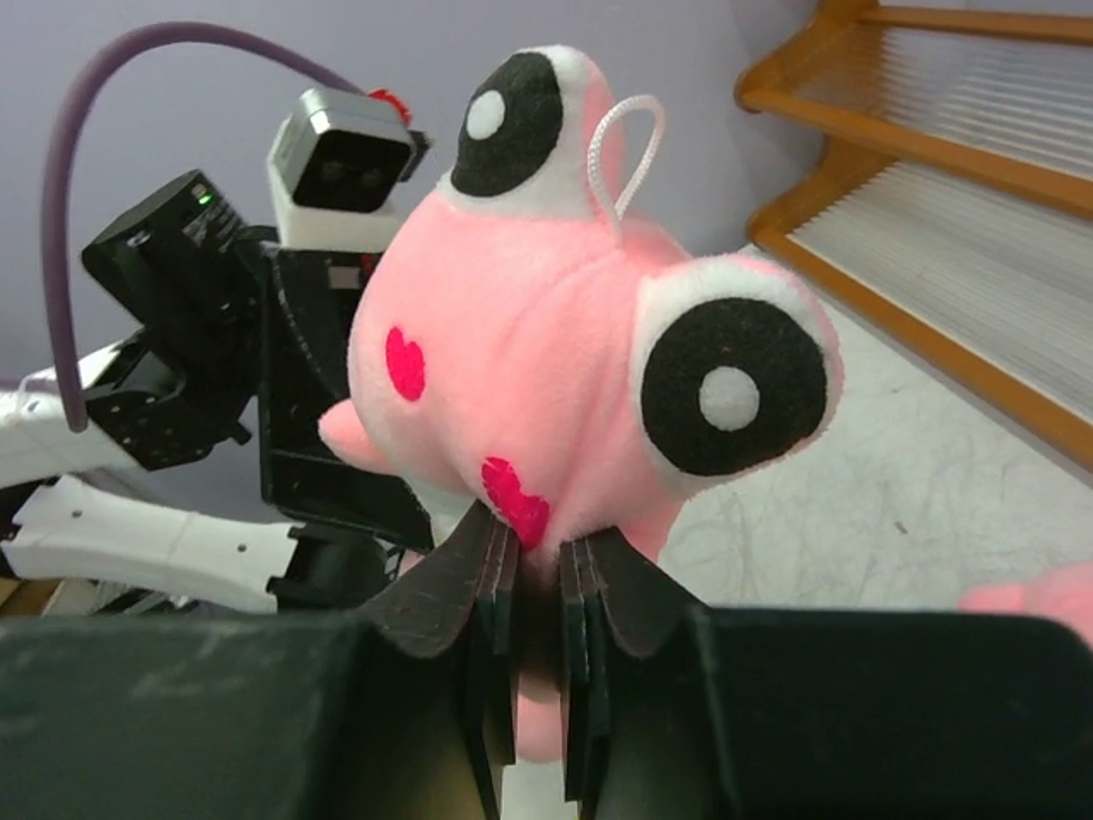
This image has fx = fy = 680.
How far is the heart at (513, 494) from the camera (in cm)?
11.6
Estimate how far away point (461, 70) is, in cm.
60.0
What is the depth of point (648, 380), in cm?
10.5
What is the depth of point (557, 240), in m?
0.116
